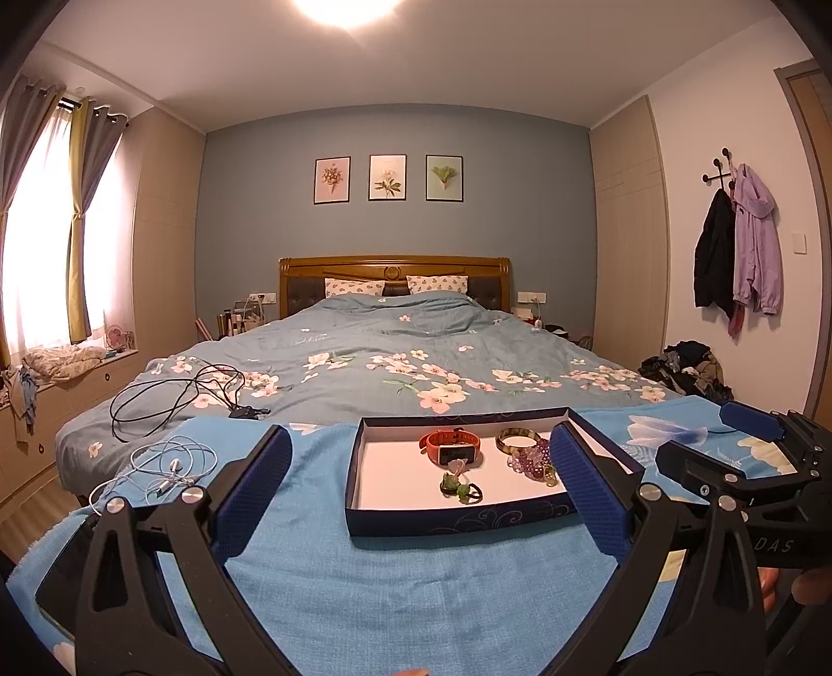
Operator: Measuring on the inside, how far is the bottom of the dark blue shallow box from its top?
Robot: 3 centimeters
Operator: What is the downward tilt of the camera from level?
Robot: 10°
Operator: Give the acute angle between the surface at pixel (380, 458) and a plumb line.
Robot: 88°
